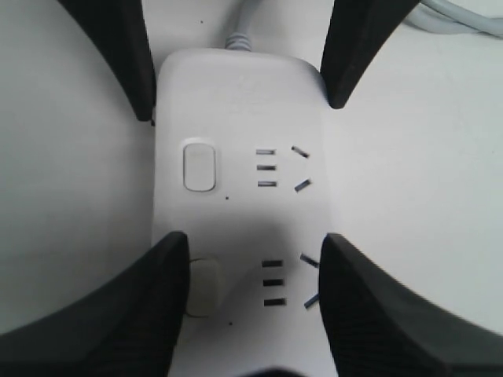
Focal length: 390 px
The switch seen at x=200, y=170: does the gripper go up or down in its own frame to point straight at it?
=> Up.
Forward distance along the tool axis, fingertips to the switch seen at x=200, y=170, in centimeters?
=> 3.3 cm.
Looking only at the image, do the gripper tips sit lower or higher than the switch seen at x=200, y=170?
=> Lower.
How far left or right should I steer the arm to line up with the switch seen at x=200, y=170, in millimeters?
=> Left: 20 mm.
